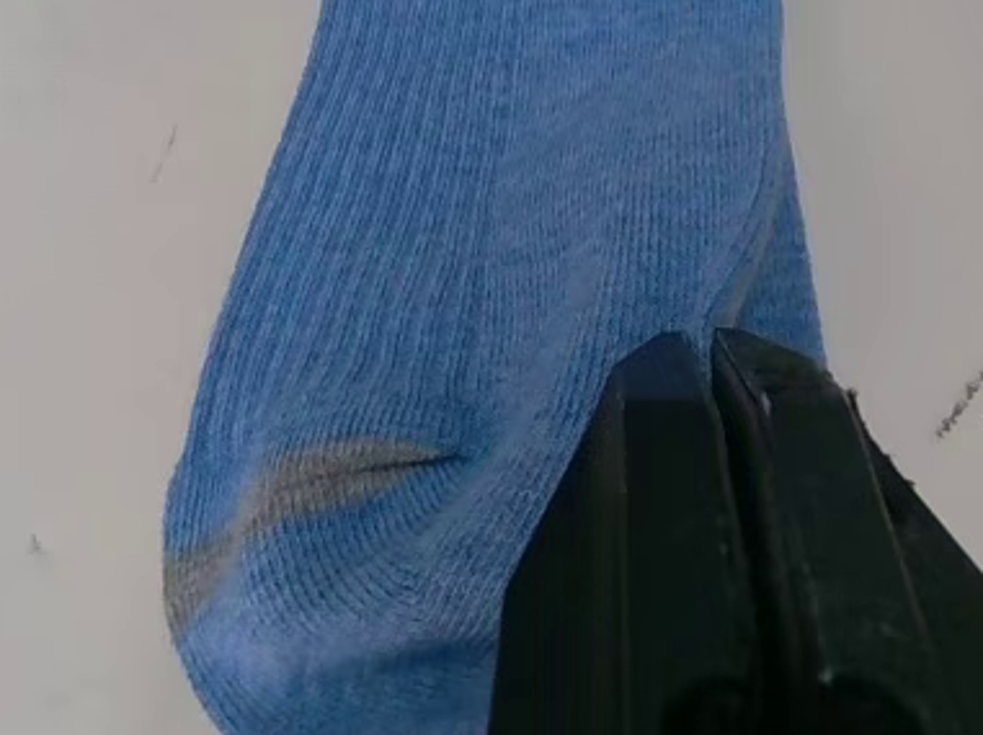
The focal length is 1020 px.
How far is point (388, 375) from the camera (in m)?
0.118
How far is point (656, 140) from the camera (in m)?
0.130
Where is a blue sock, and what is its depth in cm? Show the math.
Position in the image: (535, 174)
Opposite edges: (274, 165), (802, 258)
Apparent size = √((802 − 274)² + (258 − 165)²) = 536 px
Real size ≈ 7.3 cm
Distance from the camera = focal length × real size ÷ apparent size = 1020 × 7.3 ÷ 536 = 13.9 cm
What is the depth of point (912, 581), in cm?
6.4
